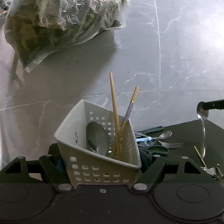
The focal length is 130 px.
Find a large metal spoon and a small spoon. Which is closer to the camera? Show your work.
Large metal spoon: at (97, 139), depth ≈ 19.2 cm
Small spoon: at (164, 135), depth ≈ 38.5 cm
Depths: 19.2 < 38.5
Closer: large metal spoon
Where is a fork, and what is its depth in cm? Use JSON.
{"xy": [172, 145], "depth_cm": 34.3}
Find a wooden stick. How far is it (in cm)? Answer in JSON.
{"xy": [200, 156], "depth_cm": 27.6}
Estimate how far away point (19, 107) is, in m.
0.33
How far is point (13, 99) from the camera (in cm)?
31.3
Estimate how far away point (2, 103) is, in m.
0.31
